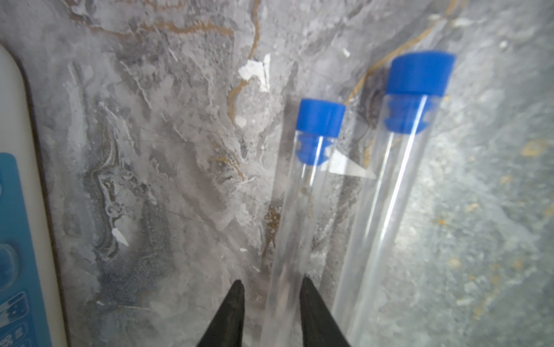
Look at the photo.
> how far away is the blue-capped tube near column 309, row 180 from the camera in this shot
About 82 mm
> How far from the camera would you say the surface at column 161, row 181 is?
About 100 mm
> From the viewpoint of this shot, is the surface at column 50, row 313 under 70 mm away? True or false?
False
